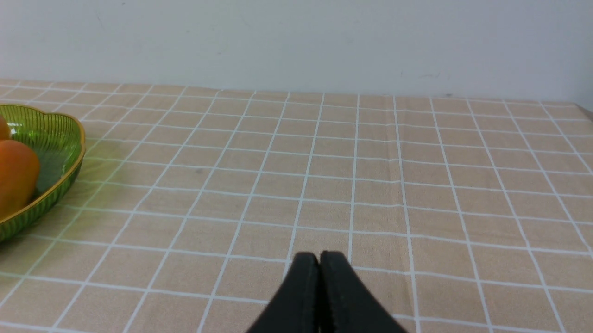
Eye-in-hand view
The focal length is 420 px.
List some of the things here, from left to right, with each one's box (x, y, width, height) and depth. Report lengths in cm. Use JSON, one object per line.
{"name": "green bowl", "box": [0, 105, 85, 137], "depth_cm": 41.1}
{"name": "orange fruit", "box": [0, 140, 40, 80], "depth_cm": 33.8}
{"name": "orange fruit", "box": [0, 116, 11, 24], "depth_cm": 38.4}

